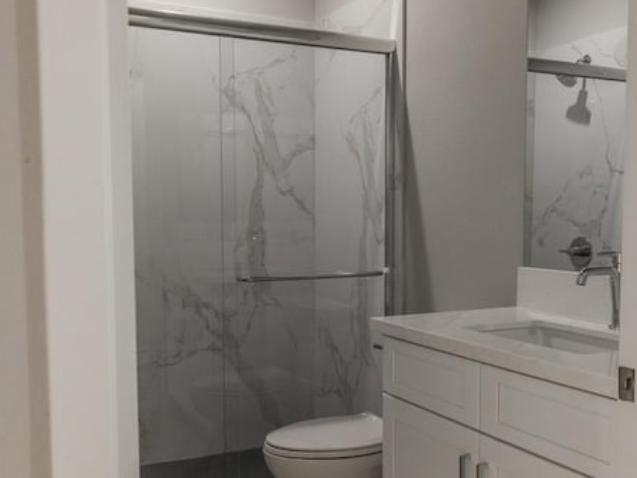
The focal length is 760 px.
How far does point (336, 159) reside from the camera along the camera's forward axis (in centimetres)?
305

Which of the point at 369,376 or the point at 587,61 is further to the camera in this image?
the point at 369,376

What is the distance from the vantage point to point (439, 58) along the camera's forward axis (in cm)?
272

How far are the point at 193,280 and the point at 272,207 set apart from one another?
1.36 ft

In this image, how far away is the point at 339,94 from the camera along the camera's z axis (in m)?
3.03

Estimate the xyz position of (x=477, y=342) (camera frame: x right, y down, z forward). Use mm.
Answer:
(359, 233, 1696)

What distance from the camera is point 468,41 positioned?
2.55 meters

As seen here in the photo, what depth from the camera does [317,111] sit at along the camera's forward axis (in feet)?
9.94

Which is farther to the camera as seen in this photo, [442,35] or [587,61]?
[442,35]

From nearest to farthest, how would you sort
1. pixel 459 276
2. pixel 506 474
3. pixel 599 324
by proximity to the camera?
pixel 506 474 < pixel 599 324 < pixel 459 276

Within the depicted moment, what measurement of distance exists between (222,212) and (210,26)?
26.8 inches

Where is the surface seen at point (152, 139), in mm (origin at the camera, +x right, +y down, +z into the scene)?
(-604, -361, 2800)

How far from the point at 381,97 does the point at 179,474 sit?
1.67m

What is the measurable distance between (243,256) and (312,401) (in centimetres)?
69

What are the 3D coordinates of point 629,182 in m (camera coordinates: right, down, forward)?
(0.51, -0.09, 1.22)

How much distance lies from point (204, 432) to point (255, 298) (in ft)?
1.83

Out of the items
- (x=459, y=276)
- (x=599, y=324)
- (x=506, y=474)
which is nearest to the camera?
(x=506, y=474)

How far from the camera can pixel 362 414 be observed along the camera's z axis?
282 centimetres

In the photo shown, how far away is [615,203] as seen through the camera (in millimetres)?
2083

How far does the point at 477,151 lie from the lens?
2.53 metres

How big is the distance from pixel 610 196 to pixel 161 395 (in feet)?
5.81

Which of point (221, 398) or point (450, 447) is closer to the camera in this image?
point (450, 447)

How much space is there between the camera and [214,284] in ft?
9.48
